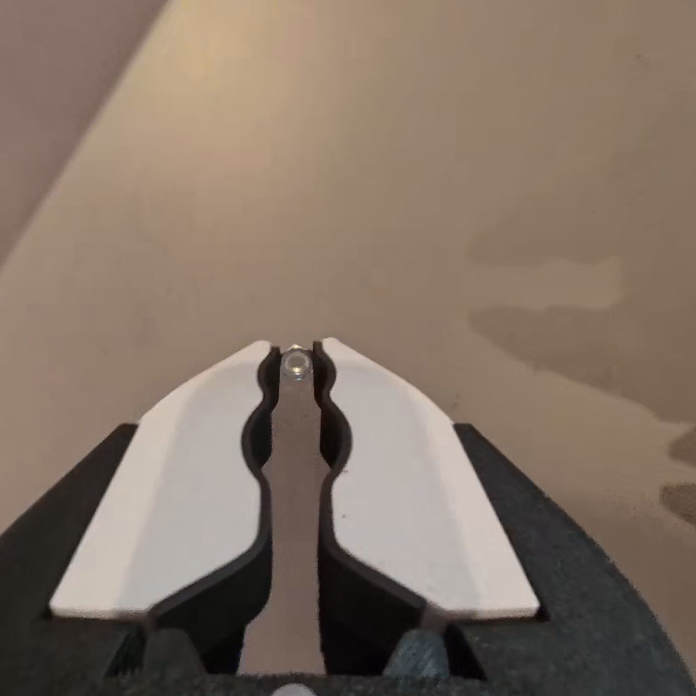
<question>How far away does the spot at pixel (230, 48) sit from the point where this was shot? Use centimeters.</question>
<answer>About 14.9 cm.</answer>
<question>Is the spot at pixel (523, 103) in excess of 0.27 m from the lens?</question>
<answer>Nope</answer>
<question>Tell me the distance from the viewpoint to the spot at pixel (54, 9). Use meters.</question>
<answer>0.138 m or so.</answer>
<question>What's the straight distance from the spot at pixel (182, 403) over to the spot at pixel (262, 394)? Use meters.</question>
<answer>Roughly 0.017 m.</answer>
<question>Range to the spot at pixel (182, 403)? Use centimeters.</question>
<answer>Its depth is about 9.7 cm.</answer>
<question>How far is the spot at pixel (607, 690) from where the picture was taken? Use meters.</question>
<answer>Maybe 0.055 m.</answer>
